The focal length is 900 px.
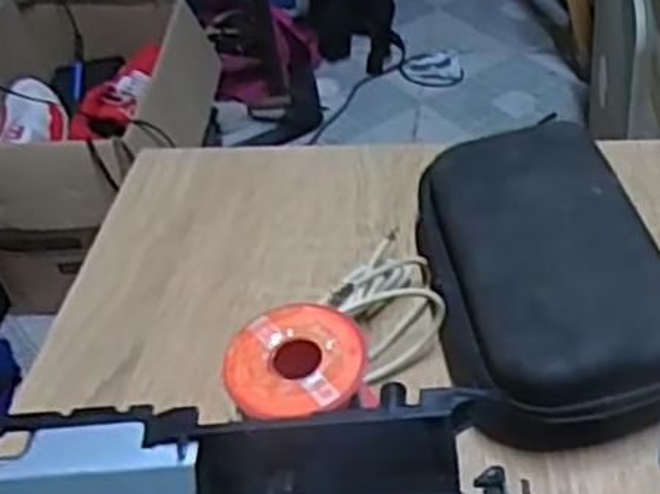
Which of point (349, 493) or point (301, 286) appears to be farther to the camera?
point (301, 286)

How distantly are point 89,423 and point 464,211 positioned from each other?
195 millimetres

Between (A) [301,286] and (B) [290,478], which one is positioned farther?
(A) [301,286]

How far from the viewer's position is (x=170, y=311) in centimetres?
46.7

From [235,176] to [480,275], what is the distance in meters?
0.203

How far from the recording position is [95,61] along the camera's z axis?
1.582 meters

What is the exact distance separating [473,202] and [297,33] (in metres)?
1.467

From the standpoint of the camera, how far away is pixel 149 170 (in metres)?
0.556

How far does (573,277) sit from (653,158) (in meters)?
0.163

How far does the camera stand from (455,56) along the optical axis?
6.286 feet

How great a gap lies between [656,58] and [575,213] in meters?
0.689

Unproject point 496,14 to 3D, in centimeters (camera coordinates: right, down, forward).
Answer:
(38.2, -52.7, 202.9)

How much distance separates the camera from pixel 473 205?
41.9 centimetres

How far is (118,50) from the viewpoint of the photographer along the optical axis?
1587 millimetres

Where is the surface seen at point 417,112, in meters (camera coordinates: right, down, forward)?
(0.182, -0.266, 1.815)

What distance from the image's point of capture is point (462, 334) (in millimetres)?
392

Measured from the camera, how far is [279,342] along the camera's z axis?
14.21 inches

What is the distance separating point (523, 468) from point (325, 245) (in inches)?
6.88

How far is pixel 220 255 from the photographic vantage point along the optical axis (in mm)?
492

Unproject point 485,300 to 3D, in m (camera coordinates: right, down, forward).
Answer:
(0.066, 0.023, 0.378)
